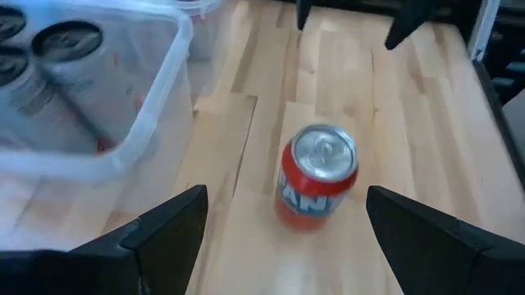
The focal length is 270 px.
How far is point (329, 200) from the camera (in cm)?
22.2
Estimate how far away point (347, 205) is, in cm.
31.8
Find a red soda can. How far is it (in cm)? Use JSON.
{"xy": [317, 173], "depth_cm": 20.7}
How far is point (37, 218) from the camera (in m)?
0.291
